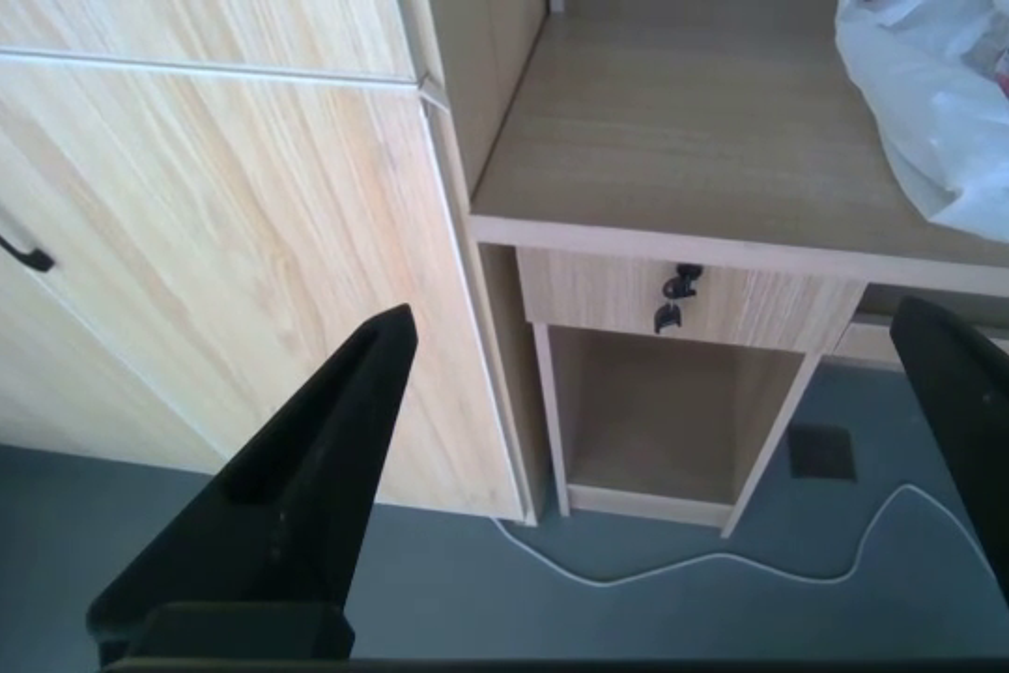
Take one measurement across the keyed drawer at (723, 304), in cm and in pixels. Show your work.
Physical span ≈ 27.3 cm
Endpoints: (524, 286), (850, 317)
Apparent span = √((850 - 524)² + (317 - 286)²) = 327 px
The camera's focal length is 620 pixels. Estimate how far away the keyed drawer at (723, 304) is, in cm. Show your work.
Distance from the camera = focal length · physical span / apparent span = 620 · 27.3 / 327 = 51.8 cm
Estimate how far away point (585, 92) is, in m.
0.551
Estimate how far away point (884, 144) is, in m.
0.469
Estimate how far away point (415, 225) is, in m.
0.456
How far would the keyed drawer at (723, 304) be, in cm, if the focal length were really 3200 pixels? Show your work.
Distance from the camera = focal length · physical span / apparent span = 3200 · 27.3 / 327 = 267.2 cm
